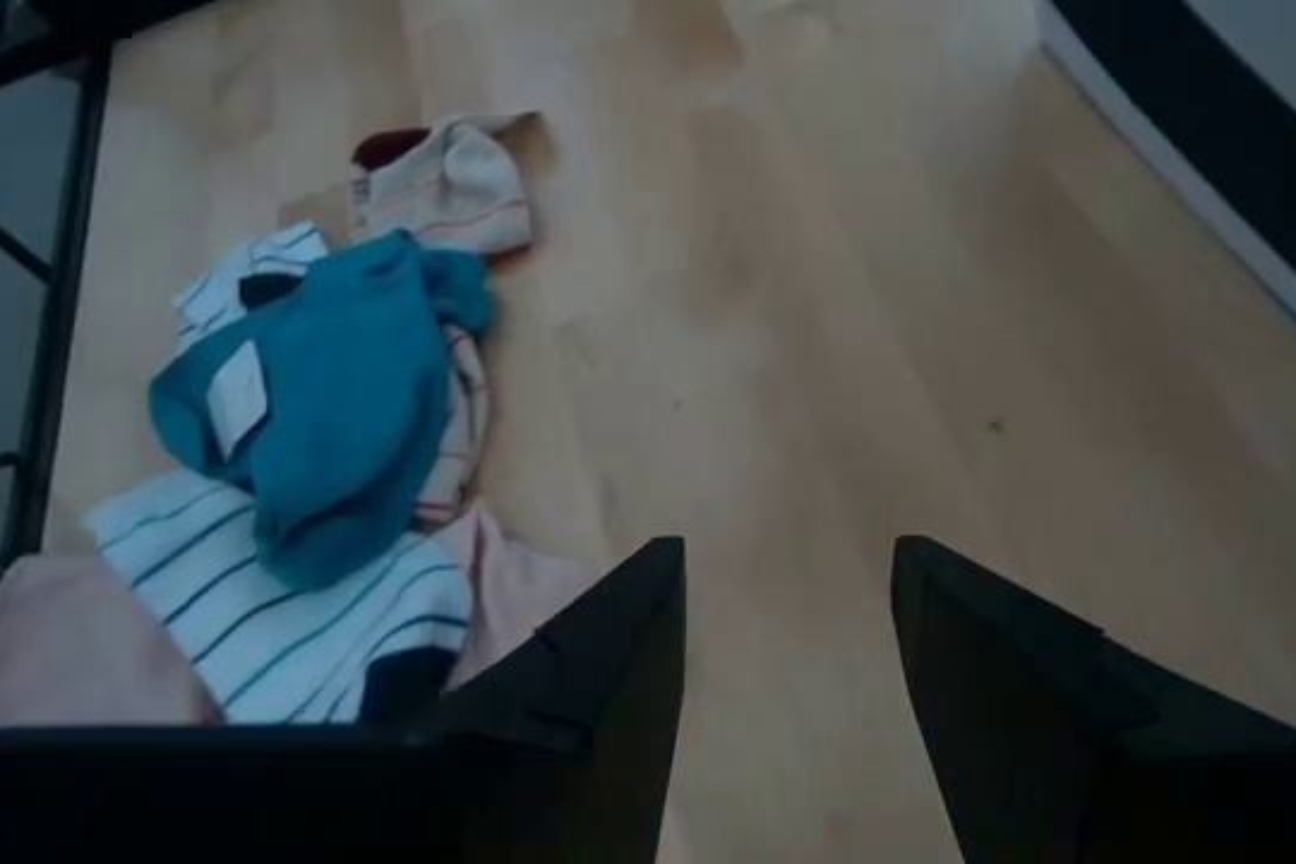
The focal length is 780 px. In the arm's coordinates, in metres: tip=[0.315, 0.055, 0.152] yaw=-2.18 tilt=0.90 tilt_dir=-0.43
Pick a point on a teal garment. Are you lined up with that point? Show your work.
Teal garment: pixel (332, 459)
Spot straight below the gripper: (860, 739)
Offset right in the image ≈ -0.173 m
Offset up in the image ≈ 0.090 m
Image right, in the arm's axes = (cos(yaw), sin(yaw)) = (cos(-2.18), sin(-2.18)) = (-0.572, -0.820)
Image up, in the arm's axes = (-sin(yaw), cos(yaw)) = (0.820, -0.572)
Move = offset right * image right + offset up * image up = -0.173 * (-0.572, -0.820) + 0.090 * (0.820, -0.572) = (0.173, 0.090) m
Target = tip + move = (0.315, 0.055) + (0.173, 0.090) = (0.488, 0.145) m
Distance to move = sqrt(0.173^2 + 0.090^2) = 0.195 m
Lined up (within 0.02 m)? 0.195 >= 0.02, so no
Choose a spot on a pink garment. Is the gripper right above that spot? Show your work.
Pink garment: pixel (70, 661)
Spot straight below the gripper: (860, 739)
Offset right in the image ≈ -0.301 m
Offset up in the image ≈ 0.035 m
Image right, in the arm's axes = (cos(yaw), sin(yaw)) = (cos(-2.18), sin(-2.18)) = (-0.572, -0.820)
Image up, in the arm's axes = (-sin(yaw), cos(yaw)) = (0.820, -0.572)
Move = offset right * image right + offset up * image up = -0.301 * (-0.572, -0.820) + 0.035 * (0.820, -0.572) = (0.201, 0.227) m
Target = tip + move = (0.315, 0.055) + (0.201, 0.227) = (0.516, 0.282) m
Distance to move = sqrt(0.201^2 + 0.227^2) = 0.303 m
Lined up (within 0.02 m)? 0.303 >= 0.02, so no
